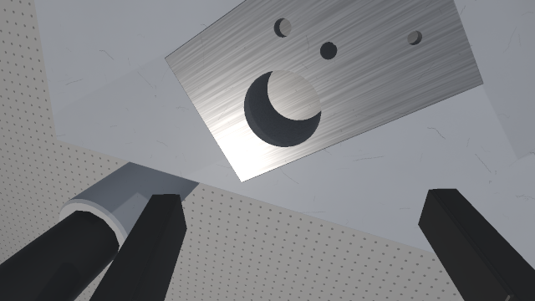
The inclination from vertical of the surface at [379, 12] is 90°.
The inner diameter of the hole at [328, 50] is 0.8 cm.
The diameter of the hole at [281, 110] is 4.0 cm.
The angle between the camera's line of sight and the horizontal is 62°.
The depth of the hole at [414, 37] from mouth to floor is 1.0 cm.
